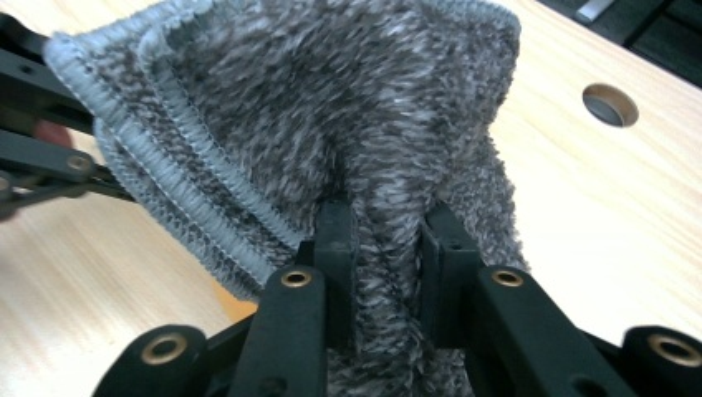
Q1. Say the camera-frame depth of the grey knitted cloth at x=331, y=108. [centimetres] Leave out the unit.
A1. 8.9

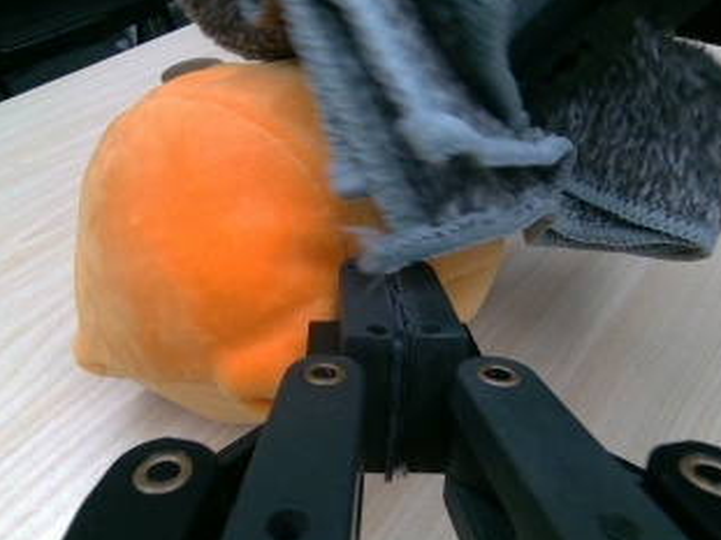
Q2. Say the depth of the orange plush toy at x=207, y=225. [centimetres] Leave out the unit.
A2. 12.3

